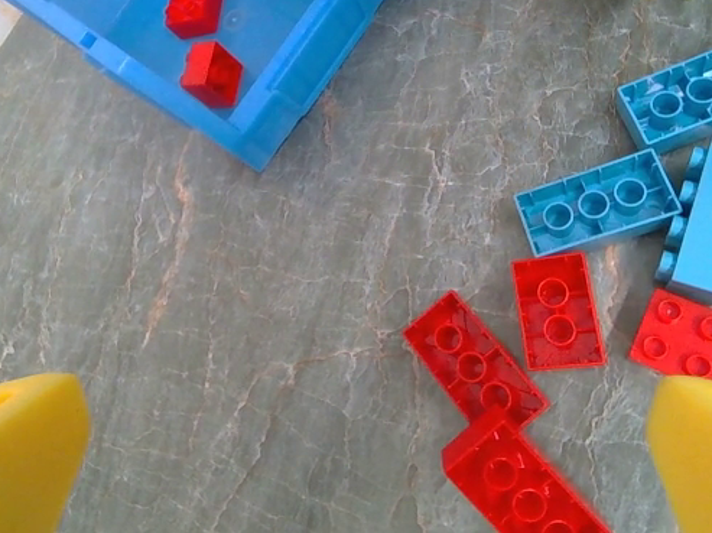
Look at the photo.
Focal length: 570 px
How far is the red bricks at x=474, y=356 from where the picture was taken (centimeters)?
Approximately 25.5 cm
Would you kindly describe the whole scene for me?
Several toy building bricks lie scattered on a grey-green, stone-like surface with pale veins, most of them towards the right. Part of a plastic container shows at the top left. Two yellow gripper fingertips reach in from the lower left and lower right edges.
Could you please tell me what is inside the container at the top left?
Two small red blocks are in the blue container.
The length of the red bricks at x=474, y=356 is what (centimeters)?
Approximately 6.2 cm
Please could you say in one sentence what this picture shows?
It shows a gripper's view of toy building bricks and part of a plastic bin on a veined, stone-like surface.
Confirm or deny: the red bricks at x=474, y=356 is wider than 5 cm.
No
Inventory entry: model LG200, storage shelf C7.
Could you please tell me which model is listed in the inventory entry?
Model LG200.
